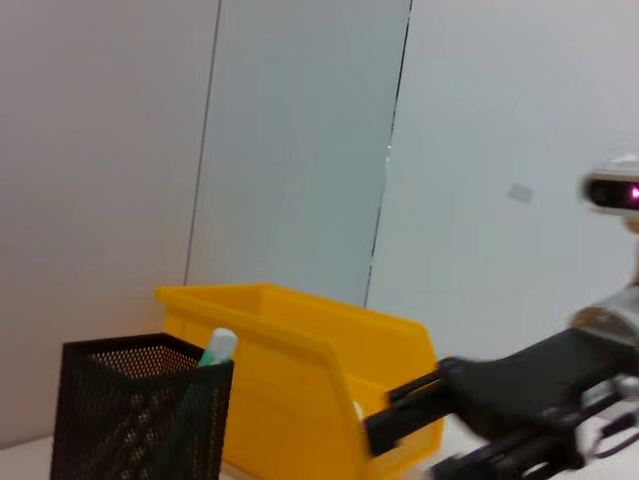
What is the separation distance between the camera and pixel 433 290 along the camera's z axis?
88.6 cm

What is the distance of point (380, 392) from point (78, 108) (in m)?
0.34

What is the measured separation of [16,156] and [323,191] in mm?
414

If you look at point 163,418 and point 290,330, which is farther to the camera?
point 290,330

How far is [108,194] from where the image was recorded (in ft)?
1.62

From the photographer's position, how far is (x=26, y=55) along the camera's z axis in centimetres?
42.1

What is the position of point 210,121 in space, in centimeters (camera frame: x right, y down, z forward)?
(-9.7, -11.6, 58.1)

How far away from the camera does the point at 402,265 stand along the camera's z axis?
0.91 m

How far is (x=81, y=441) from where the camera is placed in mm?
337

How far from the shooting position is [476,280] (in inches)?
33.77

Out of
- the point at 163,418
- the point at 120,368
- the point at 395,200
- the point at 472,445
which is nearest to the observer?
the point at 163,418

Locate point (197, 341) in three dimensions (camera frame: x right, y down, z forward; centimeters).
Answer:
(-9.2, 7.9, 48.7)

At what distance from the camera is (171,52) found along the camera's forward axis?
52.8cm

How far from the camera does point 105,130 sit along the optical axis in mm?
484

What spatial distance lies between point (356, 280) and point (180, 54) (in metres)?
0.46

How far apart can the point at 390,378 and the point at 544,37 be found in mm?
543

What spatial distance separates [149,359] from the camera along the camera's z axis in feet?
1.30

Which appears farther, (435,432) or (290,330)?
(435,432)

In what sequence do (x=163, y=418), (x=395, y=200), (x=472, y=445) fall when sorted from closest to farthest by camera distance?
1. (x=163, y=418)
2. (x=472, y=445)
3. (x=395, y=200)

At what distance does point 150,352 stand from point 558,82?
65.8 centimetres

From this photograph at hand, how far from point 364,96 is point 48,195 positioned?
0.49m

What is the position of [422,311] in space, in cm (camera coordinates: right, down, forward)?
(16.2, 10.1, 89.4)

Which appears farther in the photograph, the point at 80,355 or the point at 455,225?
the point at 455,225
